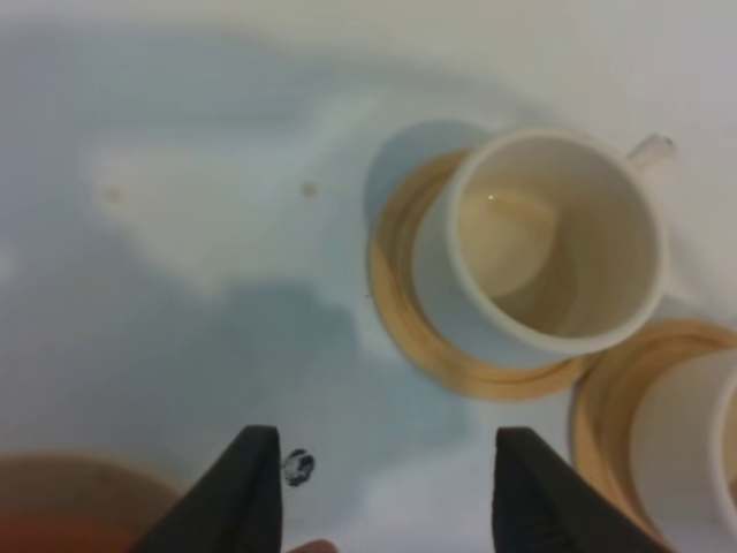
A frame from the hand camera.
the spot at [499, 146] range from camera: 0.167 meters.
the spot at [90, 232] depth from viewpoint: 0.187 meters.
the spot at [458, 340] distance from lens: 0.181 meters.
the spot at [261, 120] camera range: 0.202 meters.
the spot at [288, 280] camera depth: 0.192 meters.
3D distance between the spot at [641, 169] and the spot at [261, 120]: 0.117 meters.
